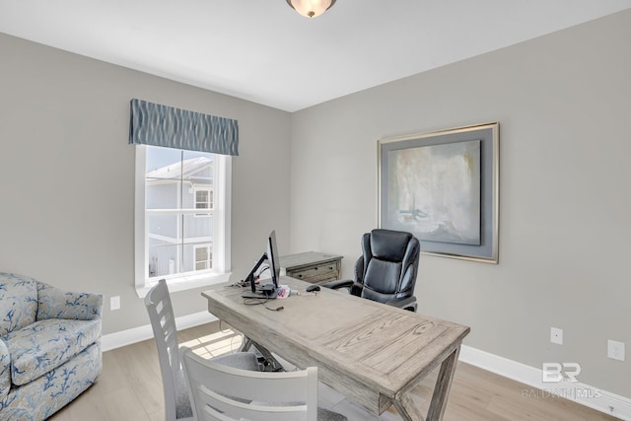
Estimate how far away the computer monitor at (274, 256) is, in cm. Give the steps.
Edges: (270, 232), (277, 288)
Physical span ≈ 34.6 cm
Span in pixels = √((277 - 270)² + (288 - 232)²) = 56 px
Focal length ≈ 310 px
Distance from the camera = focal length · physical span / span in pixels = 310 · 34.6 / 56 = 191.5 cm
